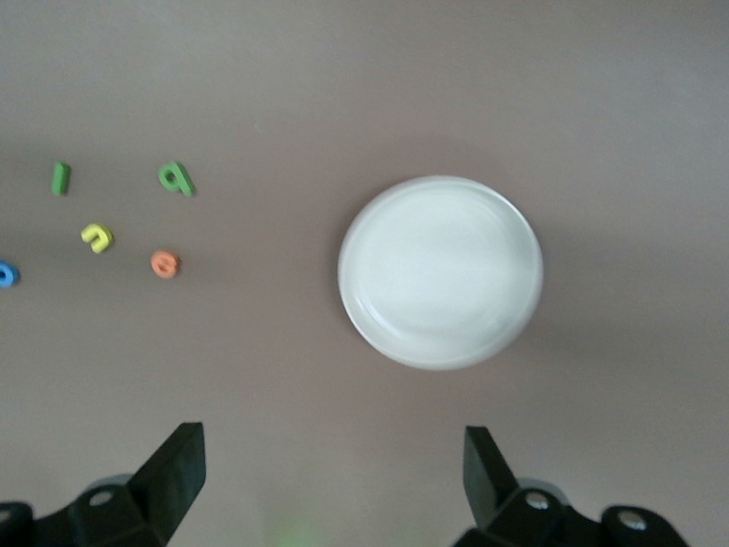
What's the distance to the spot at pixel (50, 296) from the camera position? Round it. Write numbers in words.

Forty-eight centimetres

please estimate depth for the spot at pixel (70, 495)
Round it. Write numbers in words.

Fifty-eight centimetres

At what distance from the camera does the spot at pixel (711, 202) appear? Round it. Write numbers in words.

Forty-three centimetres

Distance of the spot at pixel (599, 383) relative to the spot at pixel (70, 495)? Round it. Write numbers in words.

Sixty-eight centimetres

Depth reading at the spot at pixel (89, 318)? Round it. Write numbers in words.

Forty-nine centimetres

